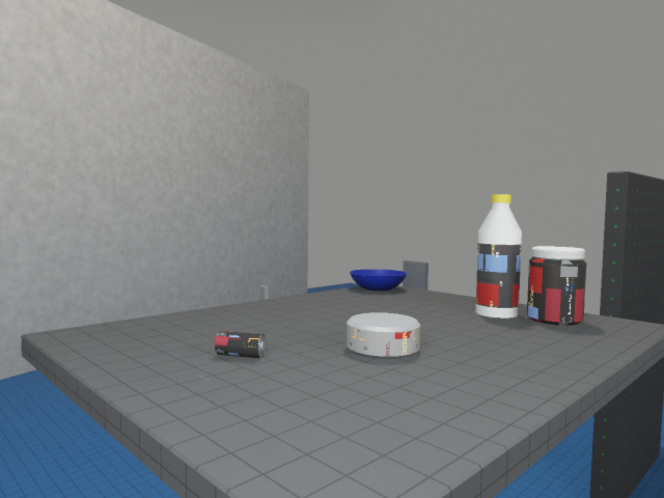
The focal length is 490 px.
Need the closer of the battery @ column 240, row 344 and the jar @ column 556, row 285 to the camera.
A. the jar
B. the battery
B
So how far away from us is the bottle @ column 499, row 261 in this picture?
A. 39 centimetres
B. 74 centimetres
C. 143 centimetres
B
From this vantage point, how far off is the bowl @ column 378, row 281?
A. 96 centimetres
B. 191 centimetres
A
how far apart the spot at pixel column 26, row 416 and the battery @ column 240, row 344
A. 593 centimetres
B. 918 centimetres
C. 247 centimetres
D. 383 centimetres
C
